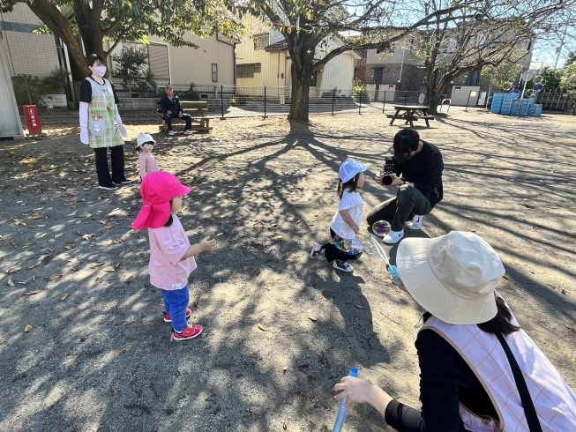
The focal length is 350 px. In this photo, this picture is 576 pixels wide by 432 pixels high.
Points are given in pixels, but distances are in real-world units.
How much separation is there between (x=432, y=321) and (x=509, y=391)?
0.32 metres

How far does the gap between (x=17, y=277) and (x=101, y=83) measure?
346 cm

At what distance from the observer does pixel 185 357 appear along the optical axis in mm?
2531

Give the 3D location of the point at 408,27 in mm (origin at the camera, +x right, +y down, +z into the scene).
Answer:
(4072, -6346, 11953)

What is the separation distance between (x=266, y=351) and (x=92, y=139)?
493cm

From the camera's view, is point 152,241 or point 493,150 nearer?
point 152,241

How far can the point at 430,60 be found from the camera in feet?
66.5

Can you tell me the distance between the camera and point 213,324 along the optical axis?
288 cm

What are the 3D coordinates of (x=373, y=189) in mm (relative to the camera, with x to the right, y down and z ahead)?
(1562, -475, 6477)

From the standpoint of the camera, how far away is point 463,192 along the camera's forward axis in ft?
21.1

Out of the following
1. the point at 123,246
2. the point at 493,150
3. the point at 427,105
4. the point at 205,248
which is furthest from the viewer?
the point at 427,105

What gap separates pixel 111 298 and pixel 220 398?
1581mm

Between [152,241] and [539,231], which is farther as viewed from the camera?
[539,231]

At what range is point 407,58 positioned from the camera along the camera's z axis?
42.5 m

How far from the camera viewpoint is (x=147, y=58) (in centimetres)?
2139

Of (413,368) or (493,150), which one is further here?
(493,150)

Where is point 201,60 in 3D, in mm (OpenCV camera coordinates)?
(-5917, -10656, 24281)

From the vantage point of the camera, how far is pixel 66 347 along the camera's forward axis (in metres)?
2.60

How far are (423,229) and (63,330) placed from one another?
13.8 feet

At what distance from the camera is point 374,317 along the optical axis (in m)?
3.04

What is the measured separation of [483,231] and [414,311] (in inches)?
92.2

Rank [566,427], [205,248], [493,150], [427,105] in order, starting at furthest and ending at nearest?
[427,105], [493,150], [205,248], [566,427]

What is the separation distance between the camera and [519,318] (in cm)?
306
